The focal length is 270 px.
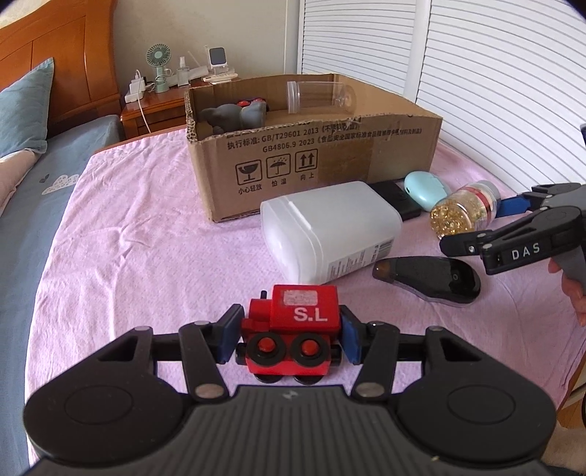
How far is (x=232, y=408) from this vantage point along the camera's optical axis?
0.172 feet

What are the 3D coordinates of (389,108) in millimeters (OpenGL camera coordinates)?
(131, 178, -304)

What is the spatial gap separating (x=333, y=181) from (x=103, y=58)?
1.031 m

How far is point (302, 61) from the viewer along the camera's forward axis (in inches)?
42.85

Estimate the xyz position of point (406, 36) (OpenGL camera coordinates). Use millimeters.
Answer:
(325, 576, -534)

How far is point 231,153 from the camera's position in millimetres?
183

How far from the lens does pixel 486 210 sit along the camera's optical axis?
19.2 cm

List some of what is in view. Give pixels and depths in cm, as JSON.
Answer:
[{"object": "pink cover", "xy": [146, 238], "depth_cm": 21.0}]

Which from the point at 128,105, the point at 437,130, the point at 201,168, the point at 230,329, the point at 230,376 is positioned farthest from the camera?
the point at 128,105

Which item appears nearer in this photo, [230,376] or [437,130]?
[230,376]

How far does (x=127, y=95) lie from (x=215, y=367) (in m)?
1.104

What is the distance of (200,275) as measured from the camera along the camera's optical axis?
0.186 metres

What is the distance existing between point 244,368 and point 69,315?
0.469 feet

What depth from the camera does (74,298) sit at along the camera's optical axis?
6.45 inches

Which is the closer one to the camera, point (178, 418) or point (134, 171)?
point (178, 418)

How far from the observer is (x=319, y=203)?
0.574 ft

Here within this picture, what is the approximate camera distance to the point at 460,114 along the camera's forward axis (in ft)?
1.567

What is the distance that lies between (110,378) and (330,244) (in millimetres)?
130
